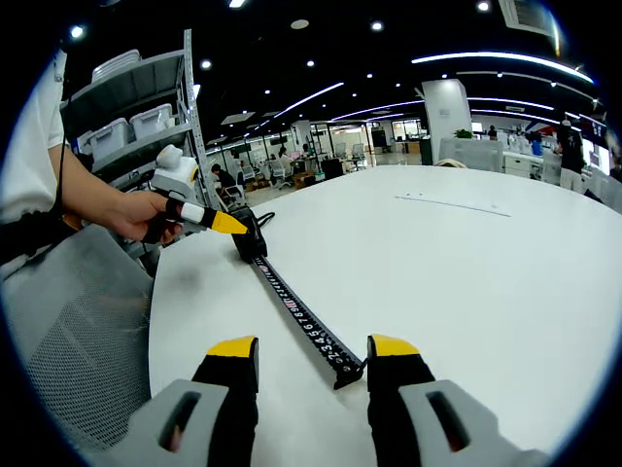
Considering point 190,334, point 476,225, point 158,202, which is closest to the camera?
point 190,334

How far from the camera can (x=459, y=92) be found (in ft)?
9.881

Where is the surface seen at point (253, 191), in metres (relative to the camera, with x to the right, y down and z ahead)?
(-1.682, -1.366, 5.393)

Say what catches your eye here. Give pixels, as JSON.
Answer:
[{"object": "grey mesh chair", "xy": [78, 321]}]

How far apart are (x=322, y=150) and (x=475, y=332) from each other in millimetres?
5726

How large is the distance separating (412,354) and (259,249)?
0.278 metres

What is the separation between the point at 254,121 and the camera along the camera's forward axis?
4.988 metres

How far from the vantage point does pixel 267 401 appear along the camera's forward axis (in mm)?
115

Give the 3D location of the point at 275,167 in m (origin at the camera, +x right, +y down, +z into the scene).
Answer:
(-1.025, -1.935, 5.163)

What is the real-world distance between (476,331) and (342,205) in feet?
1.388

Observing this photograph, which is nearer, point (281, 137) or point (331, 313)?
point (331, 313)

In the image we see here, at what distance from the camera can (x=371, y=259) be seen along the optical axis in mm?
264

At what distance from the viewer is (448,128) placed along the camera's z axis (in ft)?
11.903

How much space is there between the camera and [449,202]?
1.257 ft

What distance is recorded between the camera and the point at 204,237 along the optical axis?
1.713 ft

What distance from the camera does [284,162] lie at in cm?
516.3

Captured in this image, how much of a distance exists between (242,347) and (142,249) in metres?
1.147

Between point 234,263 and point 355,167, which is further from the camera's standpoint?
point 355,167
